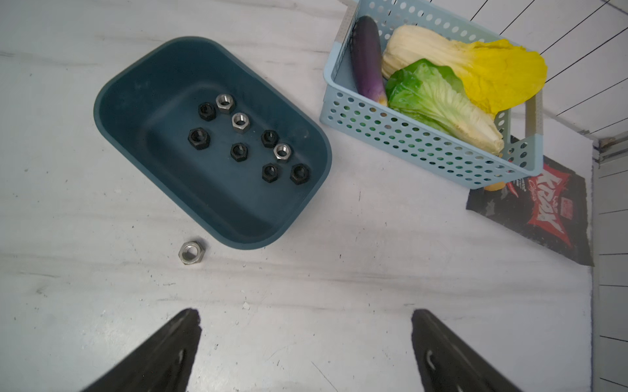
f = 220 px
> Say whether the silver nut at (190,253) is left of the gripper.
yep
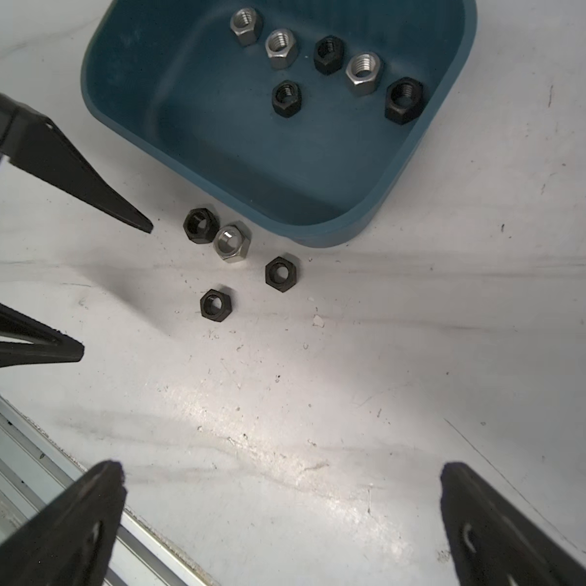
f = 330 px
> Say whether the dark teal storage box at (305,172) is left of the gripper.
nope
